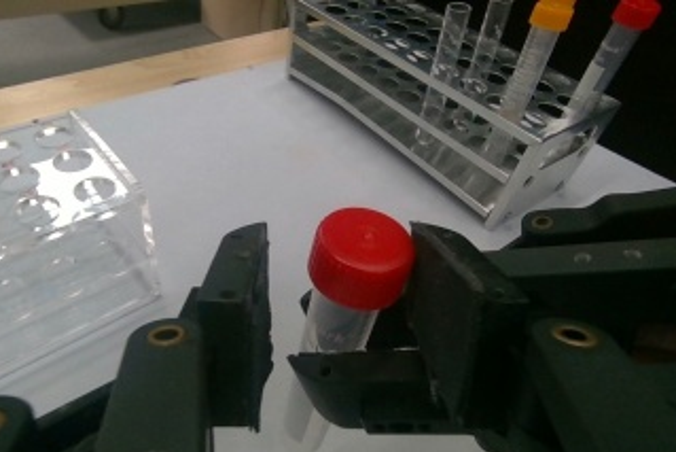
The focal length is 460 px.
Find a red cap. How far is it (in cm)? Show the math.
Pixel: (363, 249)
Opposite edges: (314, 243), (407, 274)
Size in the image = √((407 - 314)² + (274 - 243)²) = 98 px
Physical size ≈ 1.9 cm
Distance = focal length · physical size / size in the image = 460 · 1.9 / 98 = 8.9 cm
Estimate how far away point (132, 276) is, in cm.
23.4
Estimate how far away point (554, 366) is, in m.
0.059
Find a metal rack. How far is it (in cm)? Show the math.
Pixel: (363, 41)
Opposite edges: (295, 38), (571, 173)
Size in the image = √((571 - 295)² + (173 - 38)²) = 307 px
Physical size ≈ 25.0 cm
Distance = focal length · physical size / size in the image = 460 · 25.0 / 307 = 37.5 cm
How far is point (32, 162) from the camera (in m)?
0.209
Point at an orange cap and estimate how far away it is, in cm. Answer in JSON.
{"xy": [556, 22], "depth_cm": 26.4}
